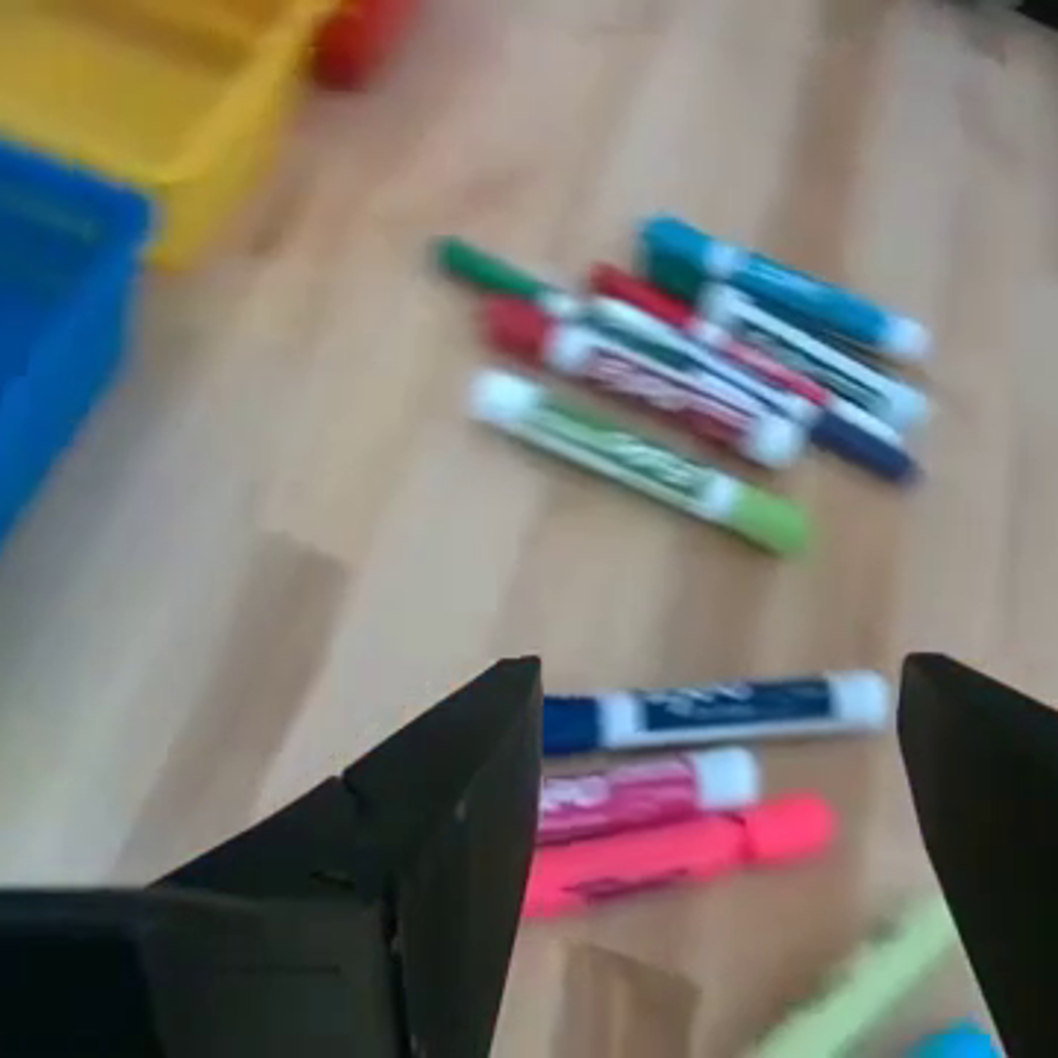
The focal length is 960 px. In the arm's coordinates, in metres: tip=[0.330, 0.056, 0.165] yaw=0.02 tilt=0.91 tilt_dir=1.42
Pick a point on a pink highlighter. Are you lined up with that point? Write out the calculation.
Pink highlighter: at (680, 853)
Spot straight below the gripper: (544, 939)
Gap right in the image: about 0.035 m
Gap up in the image: about 0.022 m
Image right, in the arm's axes = (cos(yaw), sin(yaw)) = (cos(0.02), sin(0.02)) = (1.000, 0.020)
Image up, in the arm's axes = (-sin(yaw), cos(yaw)) = (-0.020, 1.000)
Move = gap right * image right + gap up * image up = 0.035 * (1.000, 0.020) + 0.022 * (-0.020, 1.000) = (0.035, 0.023) m
Target = tip + move = (0.330, 0.056) + (0.035, 0.023) = (0.365, 0.079) m
Length of the move = sqrt(0.035^2 + 0.023^2) = 0.042 m
Lined up (within 0.02 m)? 0.042 >= 0.02, so no
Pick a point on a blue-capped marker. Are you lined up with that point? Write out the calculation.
Blue-capped marker: at (824, 307)
Spot straight below the gripper: (544, 939)
Gap right in the image: about 0.096 m
Gap up in the image: about 0.235 m
Image right, in the arm's axes = (cos(yaw), sin(yaw)) = (cos(0.02), sin(0.02)) = (1.000, 0.020)
Image up, in the arm's axes = (-sin(yaw), cos(yaw)) = (-0.020, 1.000)
Move = gap right * image right + gap up * image up = 0.096 * (1.000, 0.020) + 0.235 * (-0.020, 1.000) = (0.091, 0.237) m
Target = tip + move = (0.330, 0.056) + (0.091, 0.237) = (0.421, 0.293) m
Length of the move = sqrt(0.091^2 + 0.237^2) = 0.254 m
Lined up (within 0.02 m)? 0.254 >= 0.02, so no
